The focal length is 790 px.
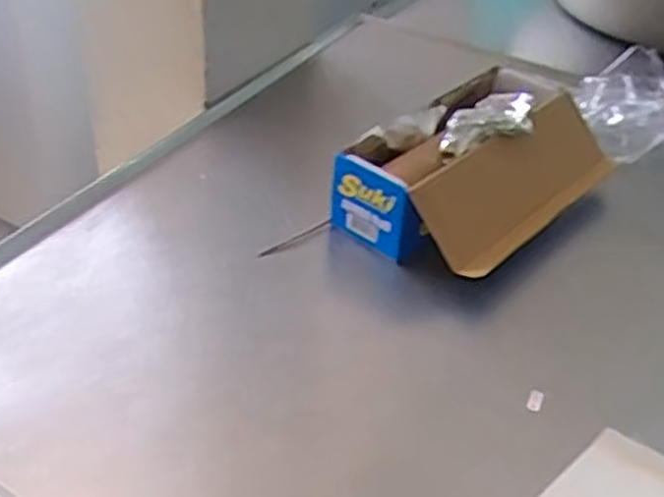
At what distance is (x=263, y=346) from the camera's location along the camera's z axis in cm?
81.8

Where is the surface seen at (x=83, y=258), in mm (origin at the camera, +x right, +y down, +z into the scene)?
(-285, 12, 889)

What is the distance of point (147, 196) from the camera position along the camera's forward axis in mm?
1033

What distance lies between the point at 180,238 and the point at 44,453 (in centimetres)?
30.8

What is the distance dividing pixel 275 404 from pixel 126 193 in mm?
397

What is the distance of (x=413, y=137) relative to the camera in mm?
1007

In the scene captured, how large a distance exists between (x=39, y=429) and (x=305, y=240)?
38.0 cm

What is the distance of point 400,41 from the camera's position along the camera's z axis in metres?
1.532

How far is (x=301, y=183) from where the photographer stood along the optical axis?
5.027 feet

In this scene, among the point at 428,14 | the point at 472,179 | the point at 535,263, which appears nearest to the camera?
the point at 472,179

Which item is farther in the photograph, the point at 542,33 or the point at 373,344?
the point at 542,33

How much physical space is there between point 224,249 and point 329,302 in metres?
0.136

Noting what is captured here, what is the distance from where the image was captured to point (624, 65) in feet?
4.235

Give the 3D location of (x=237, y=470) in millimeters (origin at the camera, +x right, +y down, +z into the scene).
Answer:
(-84, 198, 696)

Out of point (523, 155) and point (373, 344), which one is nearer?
point (373, 344)

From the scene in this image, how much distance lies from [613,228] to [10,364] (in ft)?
2.704

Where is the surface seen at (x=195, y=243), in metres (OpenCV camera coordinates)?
(-0.160, -0.006, 0.912)

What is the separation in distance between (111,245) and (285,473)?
0.357 metres

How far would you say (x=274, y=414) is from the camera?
0.752m

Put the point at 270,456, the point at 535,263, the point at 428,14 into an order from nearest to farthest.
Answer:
the point at 270,456
the point at 535,263
the point at 428,14

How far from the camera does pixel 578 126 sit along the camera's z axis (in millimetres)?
1052

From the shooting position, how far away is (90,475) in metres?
0.674
